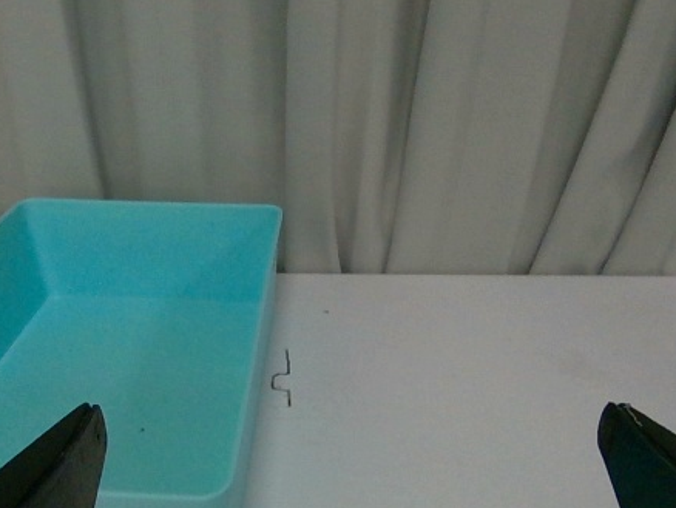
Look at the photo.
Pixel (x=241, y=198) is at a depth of 0.54 metres.
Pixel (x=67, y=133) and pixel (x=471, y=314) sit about 0.40 metres from each other.
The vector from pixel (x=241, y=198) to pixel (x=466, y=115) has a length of 0.20 metres.
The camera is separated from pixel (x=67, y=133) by 0.49 metres.
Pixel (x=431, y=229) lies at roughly 0.56 metres from the camera.
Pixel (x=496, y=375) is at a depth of 0.52 metres.
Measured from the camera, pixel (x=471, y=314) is 0.60 metres away.
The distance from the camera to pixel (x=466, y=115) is 0.50 metres.
